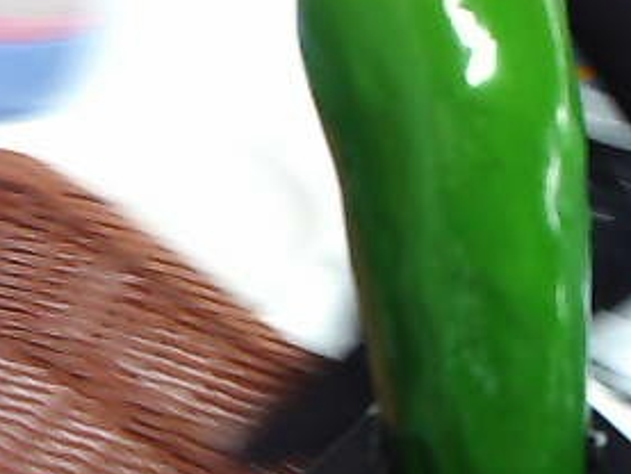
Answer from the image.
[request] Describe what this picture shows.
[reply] A shiny green object that looks like a pepper or cucumber is seen close up, with a reddish-brown ridged surface and a bright white area behind it.
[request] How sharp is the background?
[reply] Blurry, with overexposed white areas.
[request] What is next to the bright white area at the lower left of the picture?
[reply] A reddish-brown surface with fine ridges is next to it.
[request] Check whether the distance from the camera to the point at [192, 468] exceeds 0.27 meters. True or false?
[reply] true
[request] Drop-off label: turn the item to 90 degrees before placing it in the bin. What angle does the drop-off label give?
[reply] The label gives an angle of 90 degrees.
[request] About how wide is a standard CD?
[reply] A standard CD is about 12 centimetres across.
